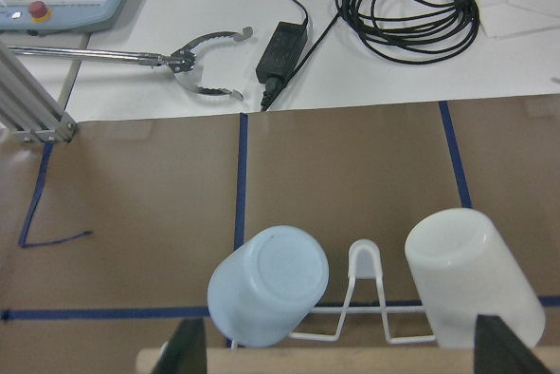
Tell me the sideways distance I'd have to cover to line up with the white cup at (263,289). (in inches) Estimate: 1.6 inches left.
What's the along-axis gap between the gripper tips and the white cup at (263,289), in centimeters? 13.3 centimeters in the pointing direction.
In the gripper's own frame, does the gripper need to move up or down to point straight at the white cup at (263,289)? Go down.
